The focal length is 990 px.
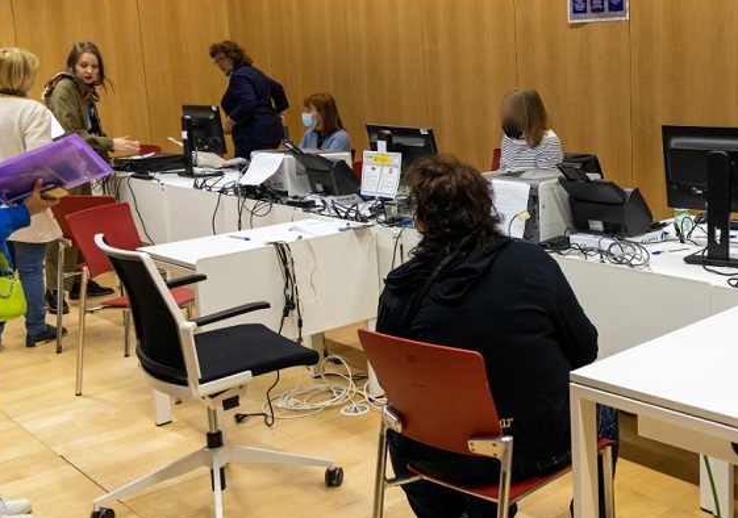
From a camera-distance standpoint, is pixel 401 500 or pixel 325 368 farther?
pixel 325 368

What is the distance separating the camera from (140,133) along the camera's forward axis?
875cm

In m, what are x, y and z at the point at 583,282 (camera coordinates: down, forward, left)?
(0.08, 3.31, -0.72)

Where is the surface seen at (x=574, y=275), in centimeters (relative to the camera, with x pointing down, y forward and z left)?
(6, 335, -70)

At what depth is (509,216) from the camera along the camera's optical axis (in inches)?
139

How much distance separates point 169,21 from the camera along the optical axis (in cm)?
877

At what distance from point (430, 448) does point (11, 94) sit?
3412 millimetres

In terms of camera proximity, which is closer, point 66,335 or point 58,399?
point 58,399

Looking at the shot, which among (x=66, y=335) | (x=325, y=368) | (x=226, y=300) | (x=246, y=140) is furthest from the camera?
(x=246, y=140)

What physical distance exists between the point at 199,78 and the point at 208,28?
1.50ft

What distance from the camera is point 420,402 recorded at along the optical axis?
2184 mm

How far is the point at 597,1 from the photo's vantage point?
5811 millimetres

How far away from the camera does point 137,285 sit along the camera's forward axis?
2.94 m

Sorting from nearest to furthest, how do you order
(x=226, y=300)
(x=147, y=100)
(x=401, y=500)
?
1. (x=401, y=500)
2. (x=226, y=300)
3. (x=147, y=100)

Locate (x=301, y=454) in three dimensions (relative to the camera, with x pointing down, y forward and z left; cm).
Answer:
(69, 351, 24)

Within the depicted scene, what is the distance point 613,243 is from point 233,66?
4.35m

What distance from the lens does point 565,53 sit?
240 inches

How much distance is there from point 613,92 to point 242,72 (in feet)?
8.70

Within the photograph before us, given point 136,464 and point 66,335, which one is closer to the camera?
point 136,464

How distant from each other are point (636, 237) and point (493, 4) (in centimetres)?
337

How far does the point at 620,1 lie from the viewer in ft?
18.7

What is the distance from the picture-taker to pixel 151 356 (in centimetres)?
299

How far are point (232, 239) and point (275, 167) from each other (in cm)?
96
